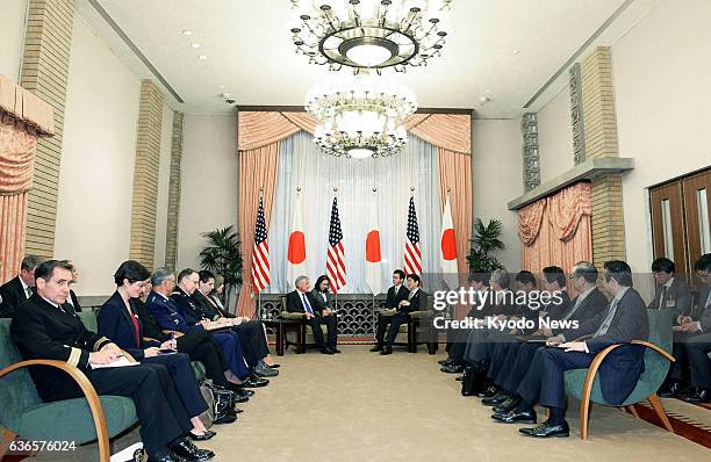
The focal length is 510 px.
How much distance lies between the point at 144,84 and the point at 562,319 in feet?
27.0

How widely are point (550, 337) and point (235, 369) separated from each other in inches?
128

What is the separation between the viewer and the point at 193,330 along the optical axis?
5246 millimetres

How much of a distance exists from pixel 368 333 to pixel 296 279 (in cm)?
206

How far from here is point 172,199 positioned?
1080 cm

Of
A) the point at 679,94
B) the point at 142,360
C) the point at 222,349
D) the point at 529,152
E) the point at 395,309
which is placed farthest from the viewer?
the point at 529,152

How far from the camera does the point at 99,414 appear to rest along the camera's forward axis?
112 inches

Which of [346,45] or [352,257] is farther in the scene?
[352,257]

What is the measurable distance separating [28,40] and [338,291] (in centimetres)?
675

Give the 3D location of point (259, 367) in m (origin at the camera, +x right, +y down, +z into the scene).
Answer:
(-1.27, 1.81, 6.77)

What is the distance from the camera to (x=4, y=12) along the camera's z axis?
18.0ft

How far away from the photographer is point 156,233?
10086 mm

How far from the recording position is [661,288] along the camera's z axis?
6.18 metres

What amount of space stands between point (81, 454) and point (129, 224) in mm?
6275

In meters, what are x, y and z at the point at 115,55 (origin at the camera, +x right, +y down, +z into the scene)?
(-3.95, -2.90, 8.41)

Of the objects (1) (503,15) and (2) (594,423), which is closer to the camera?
(2) (594,423)

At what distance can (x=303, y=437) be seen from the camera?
12.9ft

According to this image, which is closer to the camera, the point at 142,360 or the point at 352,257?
the point at 142,360

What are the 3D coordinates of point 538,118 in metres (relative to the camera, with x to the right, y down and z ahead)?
(4.03, -2.47, 11.26)

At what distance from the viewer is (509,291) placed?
658 cm

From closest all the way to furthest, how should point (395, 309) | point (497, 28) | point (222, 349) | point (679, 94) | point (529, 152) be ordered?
point (222, 349) → point (679, 94) → point (497, 28) → point (395, 309) → point (529, 152)

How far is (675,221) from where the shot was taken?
6.65 meters

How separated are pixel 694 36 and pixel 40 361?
7317 millimetres
